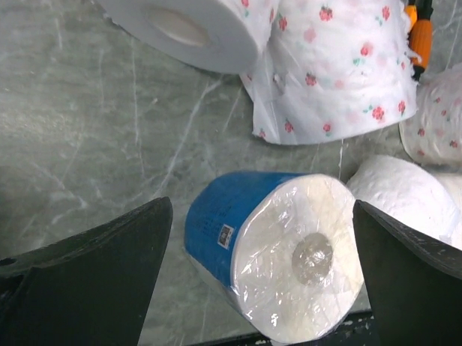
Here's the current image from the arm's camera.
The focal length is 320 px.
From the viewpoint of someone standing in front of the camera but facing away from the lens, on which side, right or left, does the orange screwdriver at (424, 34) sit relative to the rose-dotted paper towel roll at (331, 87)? right
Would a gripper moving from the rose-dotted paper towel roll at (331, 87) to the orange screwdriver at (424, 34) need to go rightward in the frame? yes
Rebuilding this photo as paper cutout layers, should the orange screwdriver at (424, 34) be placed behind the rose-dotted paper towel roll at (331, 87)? yes
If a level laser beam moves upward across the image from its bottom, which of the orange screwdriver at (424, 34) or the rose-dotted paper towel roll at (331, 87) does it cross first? the rose-dotted paper towel roll
